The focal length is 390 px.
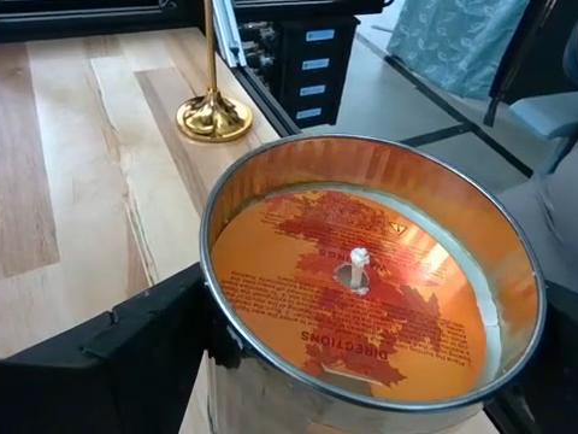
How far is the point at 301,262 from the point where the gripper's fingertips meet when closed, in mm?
16

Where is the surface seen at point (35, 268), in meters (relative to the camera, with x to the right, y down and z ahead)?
(-0.152, 0.031, 0.243)

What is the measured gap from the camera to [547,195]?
578 mm

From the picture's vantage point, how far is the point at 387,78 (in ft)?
7.252

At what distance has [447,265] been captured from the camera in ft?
0.363

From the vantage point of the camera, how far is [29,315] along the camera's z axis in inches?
8.77

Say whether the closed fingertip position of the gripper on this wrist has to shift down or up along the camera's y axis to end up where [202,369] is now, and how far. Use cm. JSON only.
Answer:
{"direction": "down", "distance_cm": 6.0}

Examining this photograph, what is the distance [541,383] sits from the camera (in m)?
0.078

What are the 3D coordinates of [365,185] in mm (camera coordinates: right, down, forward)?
(25, -10, 127)

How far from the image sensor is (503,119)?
201.7 centimetres

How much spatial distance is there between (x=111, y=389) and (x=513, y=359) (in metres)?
0.077

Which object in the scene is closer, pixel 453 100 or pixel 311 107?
pixel 311 107

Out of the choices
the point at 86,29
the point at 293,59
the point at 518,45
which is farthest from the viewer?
the point at 518,45

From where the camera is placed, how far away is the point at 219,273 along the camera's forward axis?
97 millimetres

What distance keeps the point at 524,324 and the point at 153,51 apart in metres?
0.460

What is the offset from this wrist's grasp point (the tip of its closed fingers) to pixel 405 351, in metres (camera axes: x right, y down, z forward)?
(0.010, 0.012, -0.019)

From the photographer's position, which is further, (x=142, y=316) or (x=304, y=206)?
(x=304, y=206)

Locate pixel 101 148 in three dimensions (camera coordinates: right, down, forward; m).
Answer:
(-0.149, -0.055, 0.323)

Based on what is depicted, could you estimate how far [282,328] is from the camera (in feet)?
0.293

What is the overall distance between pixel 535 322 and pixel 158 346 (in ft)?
0.249

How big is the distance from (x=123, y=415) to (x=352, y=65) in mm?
2425

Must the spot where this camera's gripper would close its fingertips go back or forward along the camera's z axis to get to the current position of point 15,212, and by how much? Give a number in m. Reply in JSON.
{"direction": "forward", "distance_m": 0.163}

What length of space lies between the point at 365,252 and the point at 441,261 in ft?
0.075

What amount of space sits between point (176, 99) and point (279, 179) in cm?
29.7

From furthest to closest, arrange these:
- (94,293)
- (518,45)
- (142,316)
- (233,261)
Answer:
(518,45) > (94,293) > (233,261) > (142,316)

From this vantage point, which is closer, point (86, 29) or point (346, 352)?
point (346, 352)

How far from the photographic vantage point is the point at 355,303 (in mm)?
99
